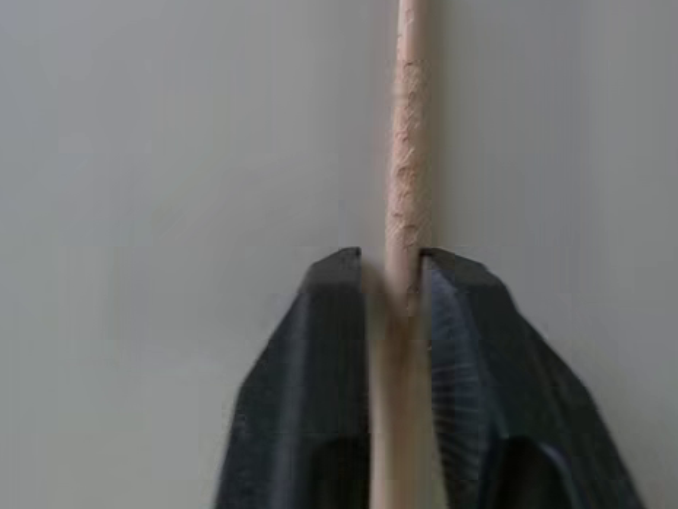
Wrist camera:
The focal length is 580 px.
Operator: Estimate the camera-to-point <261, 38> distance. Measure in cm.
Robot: Approx. 10.9 cm.
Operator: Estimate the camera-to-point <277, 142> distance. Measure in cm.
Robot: Approx. 10.7 cm.
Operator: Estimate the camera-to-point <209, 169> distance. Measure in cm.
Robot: Approx. 10.5 cm.
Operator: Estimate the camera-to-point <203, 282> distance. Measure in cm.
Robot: Approx. 10.3 cm.
